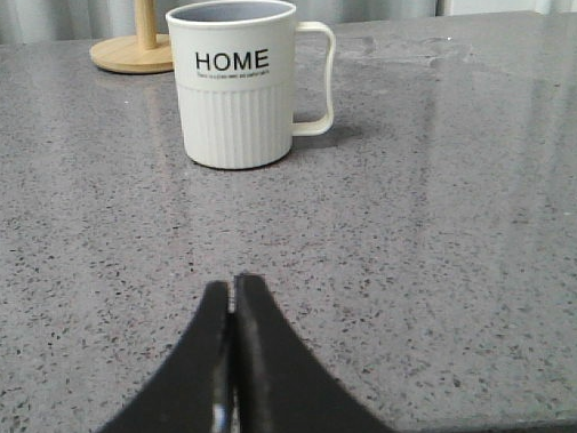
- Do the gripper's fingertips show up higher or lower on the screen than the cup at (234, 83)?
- lower
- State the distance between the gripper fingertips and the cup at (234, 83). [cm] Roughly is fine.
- 23 cm
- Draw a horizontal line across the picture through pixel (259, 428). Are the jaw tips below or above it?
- above
